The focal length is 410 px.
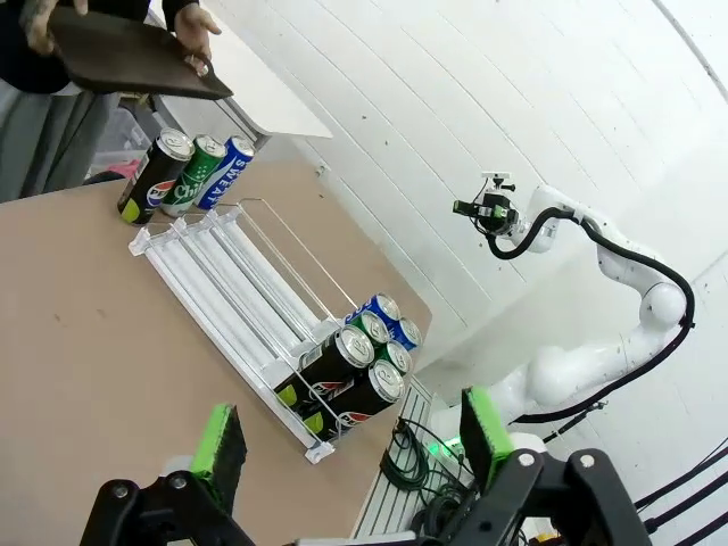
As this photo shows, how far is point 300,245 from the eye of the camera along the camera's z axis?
2.726ft

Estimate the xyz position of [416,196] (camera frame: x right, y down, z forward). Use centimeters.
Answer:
(27.2, -40.2, 199.7)

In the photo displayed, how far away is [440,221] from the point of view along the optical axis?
1.995m

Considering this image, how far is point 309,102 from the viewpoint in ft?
6.645

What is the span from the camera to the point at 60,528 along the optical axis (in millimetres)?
231

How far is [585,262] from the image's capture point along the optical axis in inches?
71.09

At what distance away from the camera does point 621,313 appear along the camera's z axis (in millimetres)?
1792

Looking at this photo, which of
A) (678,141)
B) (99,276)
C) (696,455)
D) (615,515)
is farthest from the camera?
(696,455)

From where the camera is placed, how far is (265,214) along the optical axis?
2.628 feet

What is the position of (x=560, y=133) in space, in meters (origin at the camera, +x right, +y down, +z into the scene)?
(0.937, -0.679, 1.709)

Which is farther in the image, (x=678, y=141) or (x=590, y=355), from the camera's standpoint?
(x=678, y=141)

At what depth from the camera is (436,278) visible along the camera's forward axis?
2080mm

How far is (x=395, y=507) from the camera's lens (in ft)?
2.477

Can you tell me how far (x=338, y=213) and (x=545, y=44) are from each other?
4.697 ft

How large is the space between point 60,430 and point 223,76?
3.827 ft

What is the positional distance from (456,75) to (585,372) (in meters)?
1.527

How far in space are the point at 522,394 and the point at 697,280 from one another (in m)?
1.578

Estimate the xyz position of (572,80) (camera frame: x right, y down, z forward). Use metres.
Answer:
(1.001, -0.936, 1.618)

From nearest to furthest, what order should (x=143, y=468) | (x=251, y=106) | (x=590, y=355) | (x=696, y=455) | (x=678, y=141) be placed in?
(x=143, y=468) → (x=590, y=355) → (x=251, y=106) → (x=678, y=141) → (x=696, y=455)

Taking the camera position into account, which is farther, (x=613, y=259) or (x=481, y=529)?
(x=613, y=259)

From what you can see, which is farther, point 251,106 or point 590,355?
point 251,106

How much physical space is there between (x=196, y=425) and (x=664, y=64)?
2.317 m

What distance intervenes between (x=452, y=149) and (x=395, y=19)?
732mm
